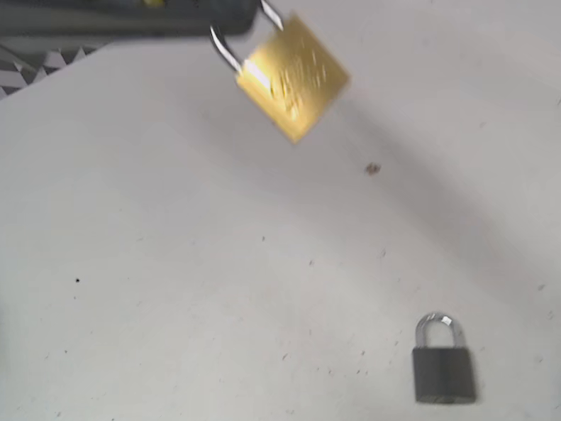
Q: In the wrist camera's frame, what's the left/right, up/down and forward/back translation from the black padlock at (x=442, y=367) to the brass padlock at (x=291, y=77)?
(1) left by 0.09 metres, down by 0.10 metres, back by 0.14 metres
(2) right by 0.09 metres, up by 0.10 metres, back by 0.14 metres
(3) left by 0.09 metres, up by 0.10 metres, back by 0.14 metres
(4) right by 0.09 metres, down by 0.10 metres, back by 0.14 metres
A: 3
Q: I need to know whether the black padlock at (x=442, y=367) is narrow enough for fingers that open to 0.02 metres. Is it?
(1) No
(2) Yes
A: 1
